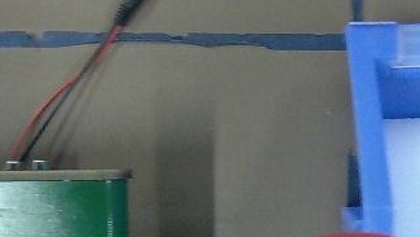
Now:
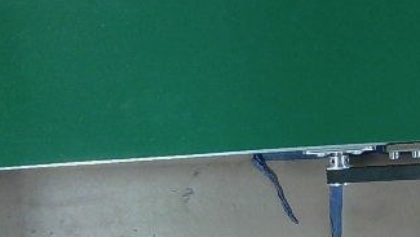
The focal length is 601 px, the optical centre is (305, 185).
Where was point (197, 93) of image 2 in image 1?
out of view
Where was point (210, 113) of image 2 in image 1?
out of view
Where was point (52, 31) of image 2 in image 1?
out of view
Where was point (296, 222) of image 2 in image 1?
out of view
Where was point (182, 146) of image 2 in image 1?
out of view
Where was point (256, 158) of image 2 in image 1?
out of view
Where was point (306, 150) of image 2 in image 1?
out of view
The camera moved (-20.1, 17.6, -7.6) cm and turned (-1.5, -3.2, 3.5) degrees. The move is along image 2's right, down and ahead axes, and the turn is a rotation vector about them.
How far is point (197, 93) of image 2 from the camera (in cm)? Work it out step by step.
In image 1: out of view, so can't triangulate
Depth by eye ~ 40.6 cm
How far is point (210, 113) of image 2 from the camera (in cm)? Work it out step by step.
In image 1: out of view, so can't triangulate
Depth by eye ~ 40.6 cm
